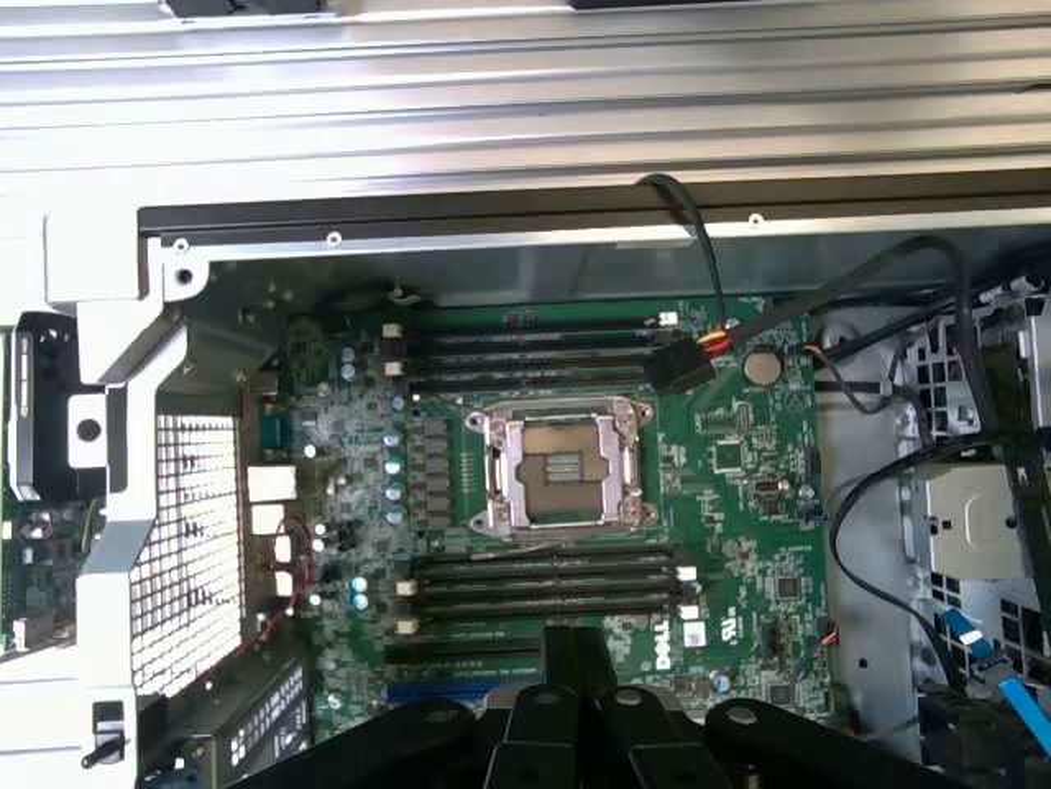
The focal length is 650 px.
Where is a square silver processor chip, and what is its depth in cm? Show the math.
Pixel: (560, 456)
Edge pixels: (486, 471), (639, 466)
Apparent span = sqrt((639 - 486)**2 + (471 - 466)**2) = 153 px
Real span ~ 8.3 cm
Depth = focal length * real span / apparent span = 650 * 8.3 / 153 = 35.3 cm
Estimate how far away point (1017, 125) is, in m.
0.38
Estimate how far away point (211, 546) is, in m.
0.29
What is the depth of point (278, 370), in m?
0.35
